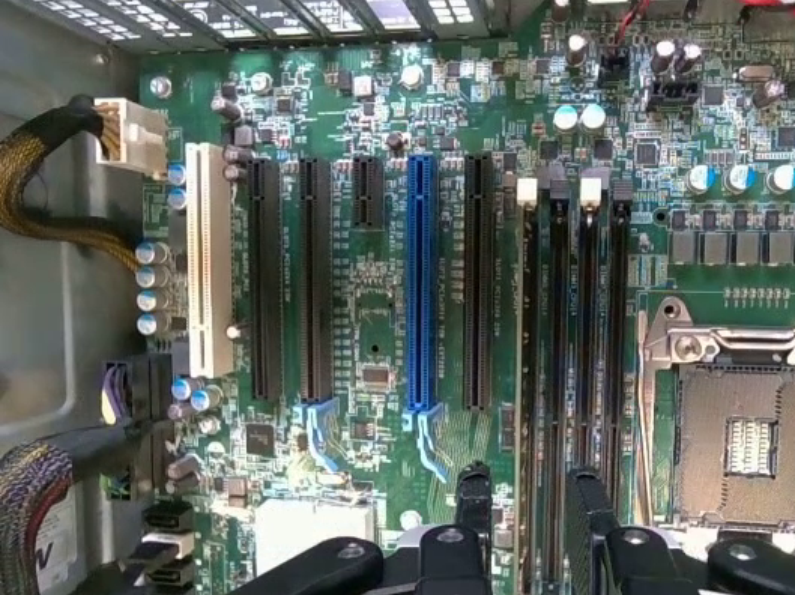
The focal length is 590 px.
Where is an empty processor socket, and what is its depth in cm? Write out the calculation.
Position in the image: (750, 433)
Edges: (749, 523), (755, 368)
Span in pixels = √((755 - 749)² + (523 - 368)²) = 155 px
True span ≈ 5.4 cm
Distance = focal length × true span / span in pixels = 590 × 5.4 / 155 = 20.6 cm
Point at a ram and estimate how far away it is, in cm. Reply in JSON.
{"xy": [528, 395], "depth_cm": 21.0}
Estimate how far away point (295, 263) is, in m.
0.22
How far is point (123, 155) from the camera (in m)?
0.20
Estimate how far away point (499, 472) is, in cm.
21.6
